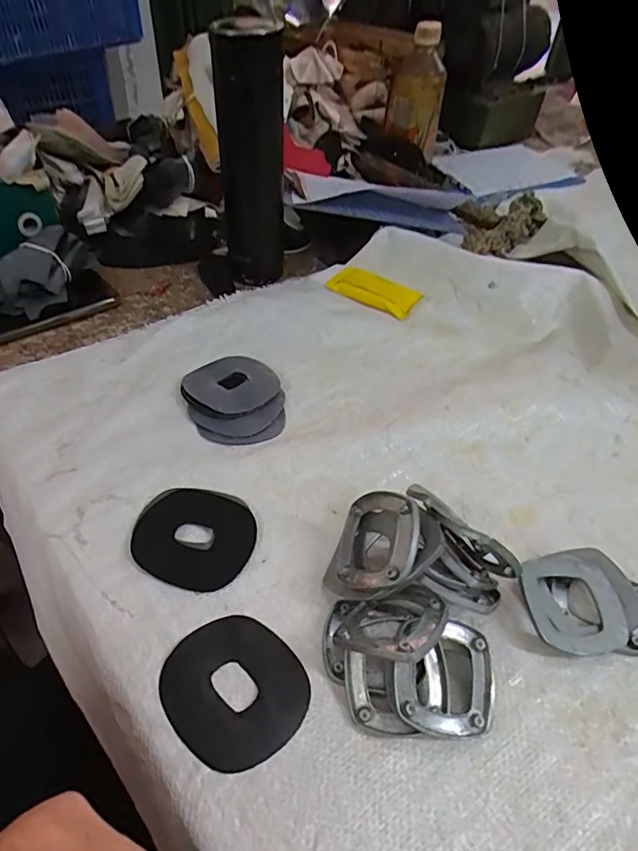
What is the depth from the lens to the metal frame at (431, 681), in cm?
28.2
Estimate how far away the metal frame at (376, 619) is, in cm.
29.1
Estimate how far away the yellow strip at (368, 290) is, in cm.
57.1
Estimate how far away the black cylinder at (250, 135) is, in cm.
53.2
